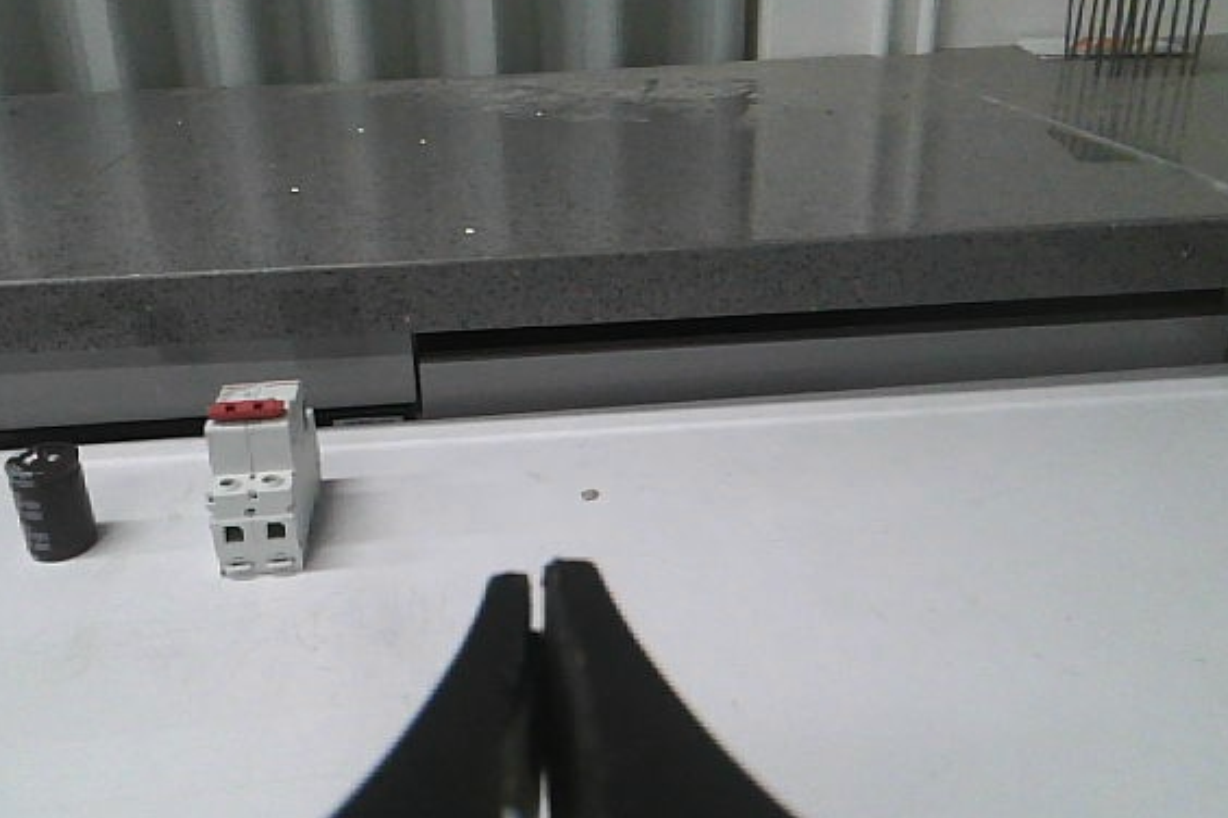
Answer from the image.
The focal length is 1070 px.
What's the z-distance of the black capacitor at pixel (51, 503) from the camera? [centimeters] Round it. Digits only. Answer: 47
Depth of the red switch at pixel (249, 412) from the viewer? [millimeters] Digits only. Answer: 452
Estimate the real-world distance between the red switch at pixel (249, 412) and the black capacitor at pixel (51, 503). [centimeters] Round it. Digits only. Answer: 10
